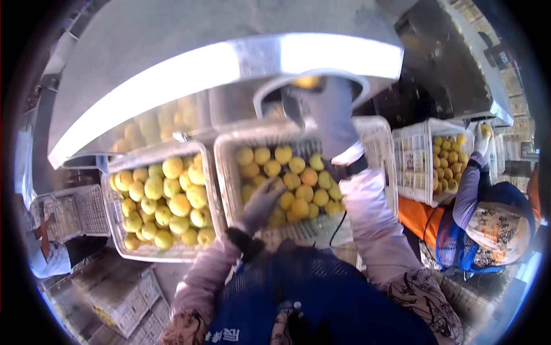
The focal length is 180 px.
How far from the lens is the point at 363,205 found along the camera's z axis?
28.7 cm

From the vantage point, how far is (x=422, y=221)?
1.797 feet

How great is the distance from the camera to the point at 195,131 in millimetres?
404

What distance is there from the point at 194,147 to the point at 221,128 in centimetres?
9.5

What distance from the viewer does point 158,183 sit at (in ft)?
1.529

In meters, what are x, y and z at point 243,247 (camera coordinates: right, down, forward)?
(-0.094, 0.165, 0.383)

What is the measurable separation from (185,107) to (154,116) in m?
0.132

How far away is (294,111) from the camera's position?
0.372 m

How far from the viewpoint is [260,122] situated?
44.1 centimetres

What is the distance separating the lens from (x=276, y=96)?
0.366 m

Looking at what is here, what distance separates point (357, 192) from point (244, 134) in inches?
12.40

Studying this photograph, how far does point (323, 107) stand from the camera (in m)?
0.270

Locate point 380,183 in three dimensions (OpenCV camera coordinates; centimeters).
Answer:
(17.8, 1.1, 29.0)

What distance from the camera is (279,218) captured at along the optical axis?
0.666 m

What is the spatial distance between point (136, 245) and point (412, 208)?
1.183 metres

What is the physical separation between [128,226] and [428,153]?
1174 mm

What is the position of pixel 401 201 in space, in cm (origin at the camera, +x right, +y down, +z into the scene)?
(55.6, 11.6, 68.7)

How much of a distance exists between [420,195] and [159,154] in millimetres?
968
